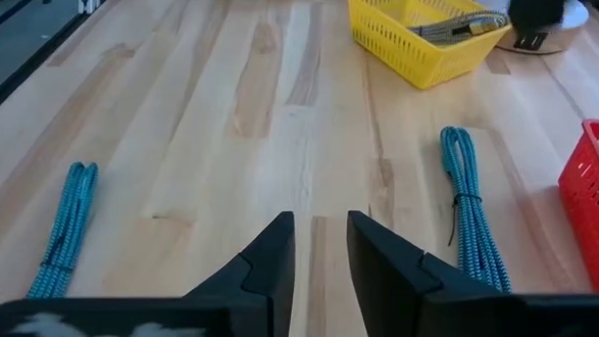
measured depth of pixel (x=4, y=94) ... 33.6 cm
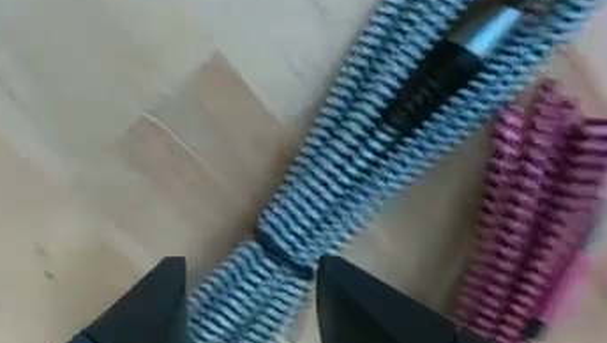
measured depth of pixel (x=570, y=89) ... 12.5 cm
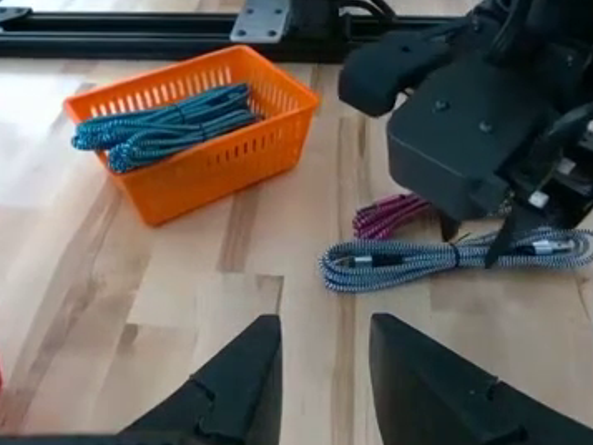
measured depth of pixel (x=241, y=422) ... 6.2 cm
